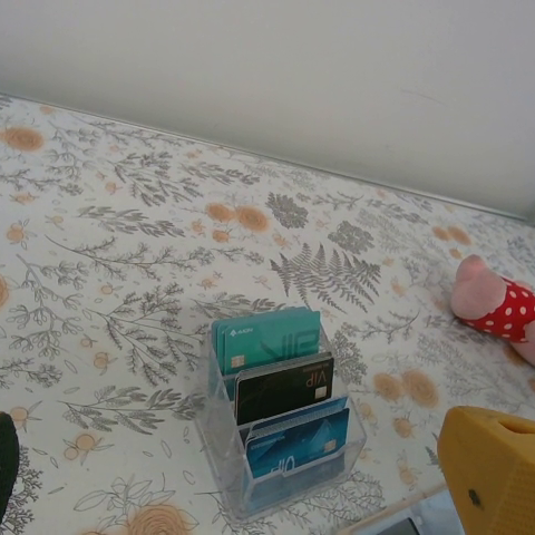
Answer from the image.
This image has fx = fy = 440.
in-hand camera vertical offset from the tool axis to the card holder located at [250, 496]	18.1 cm down
the card holder located at [250, 496] lateral displacement from the jaws	1.8 cm to the right
the black card lateral displacement from the jaws	5.1 cm to the right
